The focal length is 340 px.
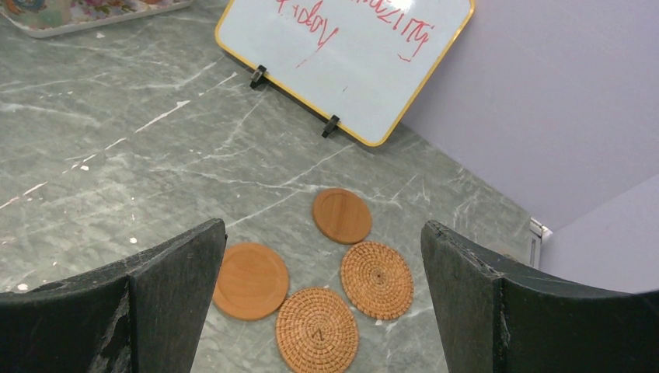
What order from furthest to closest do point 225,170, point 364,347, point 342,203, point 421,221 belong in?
1. point 421,221
2. point 342,203
3. point 225,170
4. point 364,347

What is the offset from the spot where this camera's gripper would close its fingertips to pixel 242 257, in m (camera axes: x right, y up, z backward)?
(-0.103, -0.066, -0.245)

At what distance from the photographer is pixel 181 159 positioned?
1.471ft

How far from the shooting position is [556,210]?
64.1 cm

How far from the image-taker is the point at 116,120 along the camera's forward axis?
44.6cm

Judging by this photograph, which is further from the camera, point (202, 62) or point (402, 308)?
point (202, 62)

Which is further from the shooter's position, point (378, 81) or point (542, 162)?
point (542, 162)

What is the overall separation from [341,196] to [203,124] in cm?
23.0

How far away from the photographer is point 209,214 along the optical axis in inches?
16.42

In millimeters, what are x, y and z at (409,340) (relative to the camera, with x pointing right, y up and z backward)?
(93, -193, -417)

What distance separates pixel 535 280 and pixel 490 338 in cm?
1.8

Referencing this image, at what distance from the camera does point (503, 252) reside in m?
0.571

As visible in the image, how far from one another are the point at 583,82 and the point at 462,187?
0.246m

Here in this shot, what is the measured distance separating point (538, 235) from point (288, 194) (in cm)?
51.2

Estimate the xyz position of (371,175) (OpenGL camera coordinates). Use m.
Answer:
(0.061, 0.016, -0.563)

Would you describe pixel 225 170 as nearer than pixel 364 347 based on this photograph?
No

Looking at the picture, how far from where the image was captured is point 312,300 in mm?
397

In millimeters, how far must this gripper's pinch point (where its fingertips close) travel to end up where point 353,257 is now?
315

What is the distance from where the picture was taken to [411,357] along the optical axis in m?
0.406

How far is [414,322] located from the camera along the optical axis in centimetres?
43.4

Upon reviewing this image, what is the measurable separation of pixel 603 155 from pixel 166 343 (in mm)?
675

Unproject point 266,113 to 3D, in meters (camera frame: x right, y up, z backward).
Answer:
(-0.113, 0.118, -0.556)

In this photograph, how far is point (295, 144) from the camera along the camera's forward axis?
540 millimetres

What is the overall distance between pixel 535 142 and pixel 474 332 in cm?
60.0

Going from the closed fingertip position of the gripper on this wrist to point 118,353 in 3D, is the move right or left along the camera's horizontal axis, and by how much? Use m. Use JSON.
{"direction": "left", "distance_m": 0.045}

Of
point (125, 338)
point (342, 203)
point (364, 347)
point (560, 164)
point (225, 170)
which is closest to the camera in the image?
point (125, 338)

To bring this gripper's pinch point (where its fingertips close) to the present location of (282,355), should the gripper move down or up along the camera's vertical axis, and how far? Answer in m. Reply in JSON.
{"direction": "down", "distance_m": 0.161}
